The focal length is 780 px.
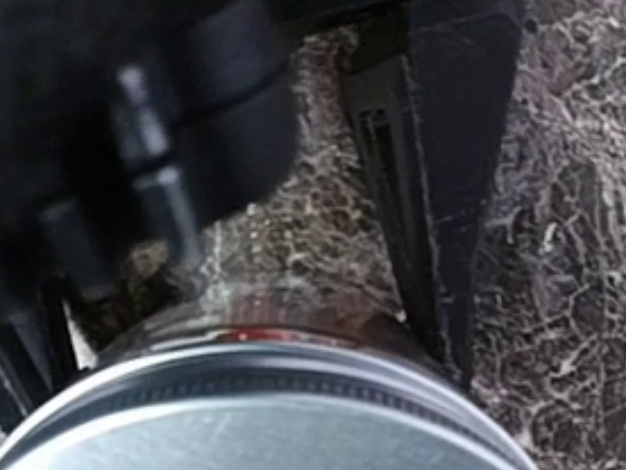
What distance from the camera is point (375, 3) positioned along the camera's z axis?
11.0cm

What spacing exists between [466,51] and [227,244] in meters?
0.082

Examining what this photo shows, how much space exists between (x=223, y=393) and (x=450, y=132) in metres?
0.064

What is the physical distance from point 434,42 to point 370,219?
0.070 metres

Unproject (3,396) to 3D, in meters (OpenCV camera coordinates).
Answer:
(-0.054, 0.028, 0.126)

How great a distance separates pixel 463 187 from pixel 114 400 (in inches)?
2.78

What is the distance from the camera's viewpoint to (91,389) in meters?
0.080

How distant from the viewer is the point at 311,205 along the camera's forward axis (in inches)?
6.95

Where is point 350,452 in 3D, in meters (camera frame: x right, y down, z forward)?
(0.004, 0.021, 0.072)

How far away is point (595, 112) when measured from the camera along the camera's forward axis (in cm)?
17.8

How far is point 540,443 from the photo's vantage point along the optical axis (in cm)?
18.2

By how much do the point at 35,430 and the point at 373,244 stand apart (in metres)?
0.110

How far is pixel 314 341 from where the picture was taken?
88 millimetres

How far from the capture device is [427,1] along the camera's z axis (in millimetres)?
111

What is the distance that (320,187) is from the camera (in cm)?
17.6

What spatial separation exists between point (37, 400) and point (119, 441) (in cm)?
6.5

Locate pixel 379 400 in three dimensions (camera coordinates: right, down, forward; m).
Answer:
(0.007, 0.016, 0.074)

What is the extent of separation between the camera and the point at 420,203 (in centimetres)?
12.4
